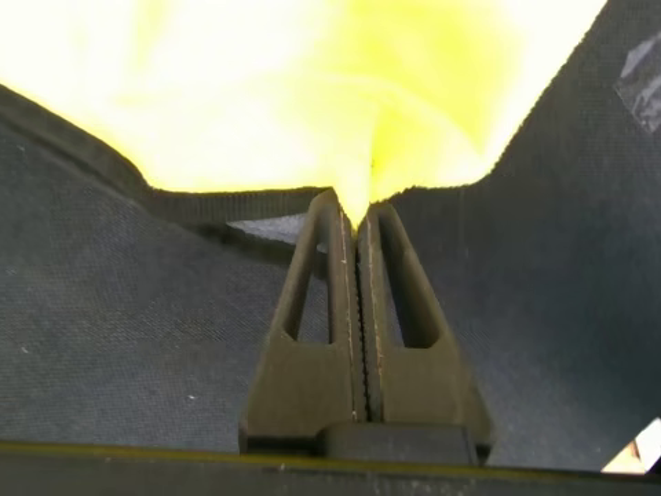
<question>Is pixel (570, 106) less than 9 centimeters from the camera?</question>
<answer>no</answer>
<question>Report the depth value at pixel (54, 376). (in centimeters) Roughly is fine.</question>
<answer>approximately 18 centimeters</answer>
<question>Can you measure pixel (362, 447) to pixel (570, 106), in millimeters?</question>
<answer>approximately 179 millimeters</answer>
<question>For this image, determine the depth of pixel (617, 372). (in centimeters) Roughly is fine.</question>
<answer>approximately 24 centimeters</answer>
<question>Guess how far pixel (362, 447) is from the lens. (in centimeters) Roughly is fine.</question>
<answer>approximately 7 centimeters</answer>
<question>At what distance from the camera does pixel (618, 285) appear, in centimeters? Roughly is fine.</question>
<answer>approximately 22 centimeters</answer>
